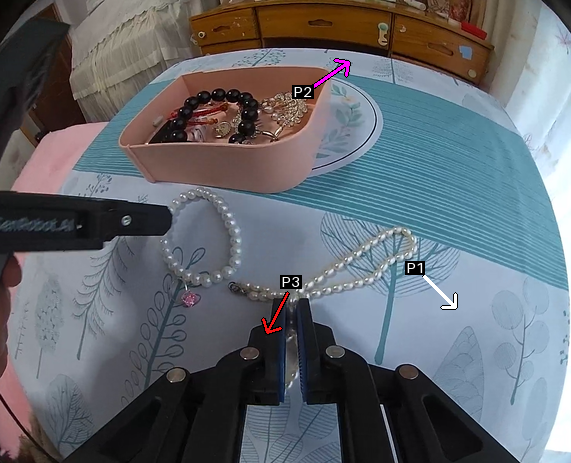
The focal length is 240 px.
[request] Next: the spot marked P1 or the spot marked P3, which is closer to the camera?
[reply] The spot marked P3.
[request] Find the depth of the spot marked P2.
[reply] 0.287m.
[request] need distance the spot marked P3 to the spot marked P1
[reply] 0.118m.
